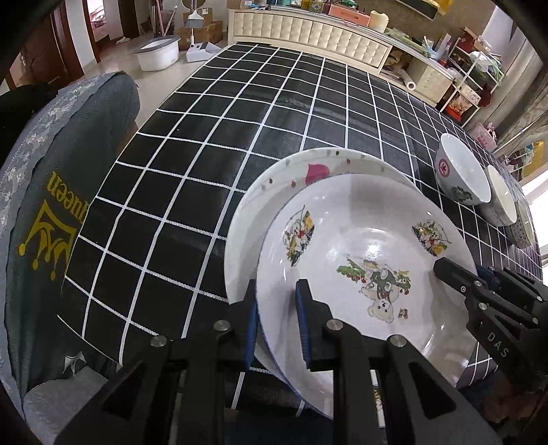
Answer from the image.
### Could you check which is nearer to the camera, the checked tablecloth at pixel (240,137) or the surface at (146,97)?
the checked tablecloth at pixel (240,137)

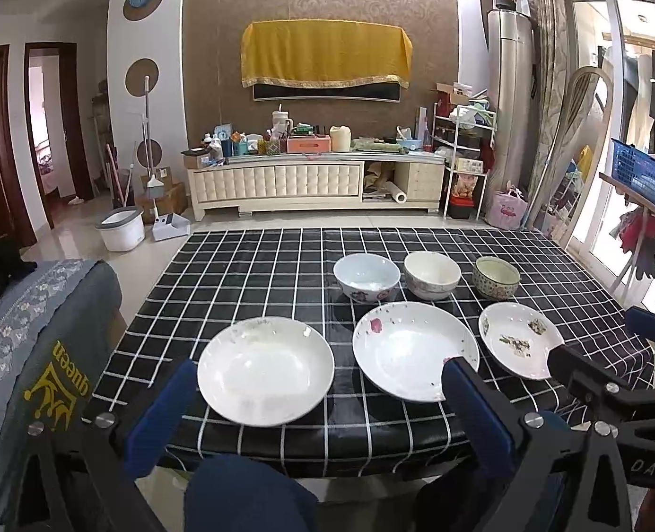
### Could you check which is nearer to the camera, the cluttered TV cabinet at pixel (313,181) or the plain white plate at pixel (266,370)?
the plain white plate

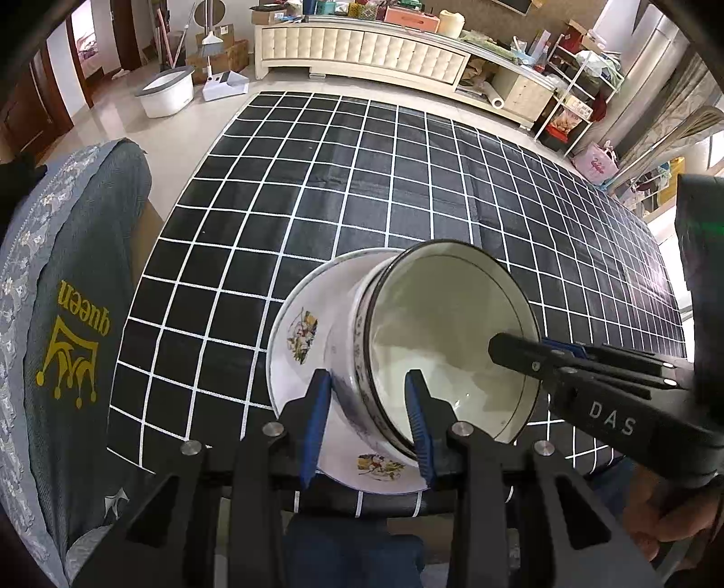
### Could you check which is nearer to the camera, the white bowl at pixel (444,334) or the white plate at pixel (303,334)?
the white bowl

